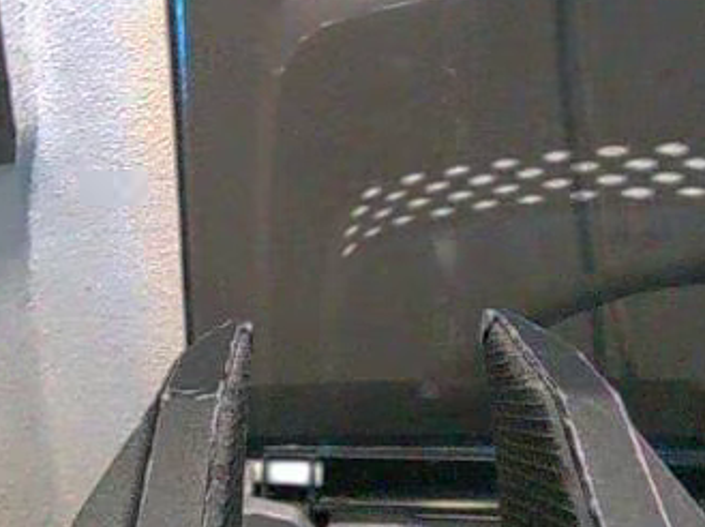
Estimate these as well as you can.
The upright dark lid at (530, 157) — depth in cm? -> Depth: 40.7 cm.
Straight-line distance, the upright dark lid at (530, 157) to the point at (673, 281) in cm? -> Looks like 8.7 cm.
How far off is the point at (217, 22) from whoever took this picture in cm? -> Roughly 40.5 cm.
